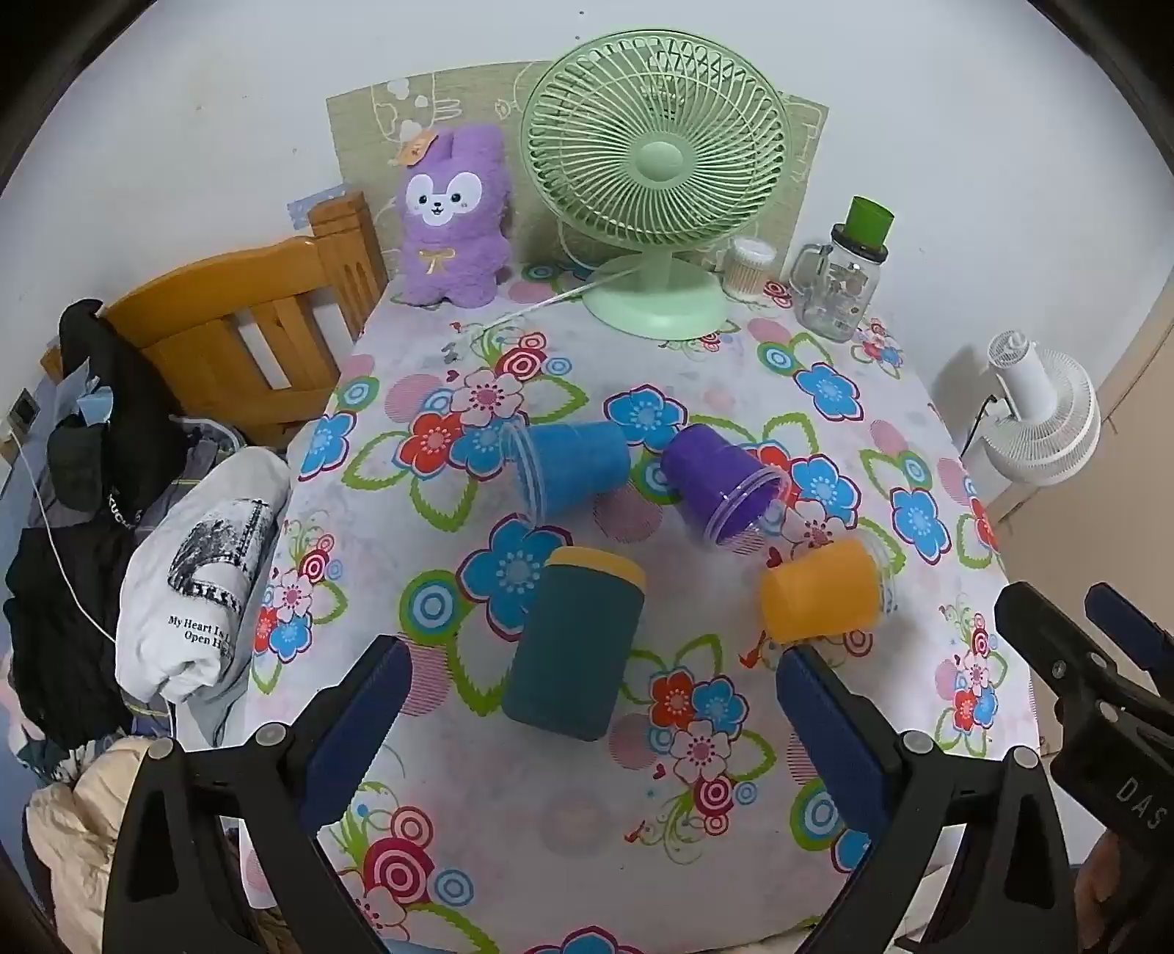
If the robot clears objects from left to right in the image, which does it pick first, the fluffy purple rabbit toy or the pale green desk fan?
The fluffy purple rabbit toy
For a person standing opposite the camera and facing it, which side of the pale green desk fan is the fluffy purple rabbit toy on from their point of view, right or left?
Right
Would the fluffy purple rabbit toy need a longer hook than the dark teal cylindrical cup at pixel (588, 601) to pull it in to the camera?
Yes
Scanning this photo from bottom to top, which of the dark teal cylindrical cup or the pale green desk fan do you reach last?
The pale green desk fan
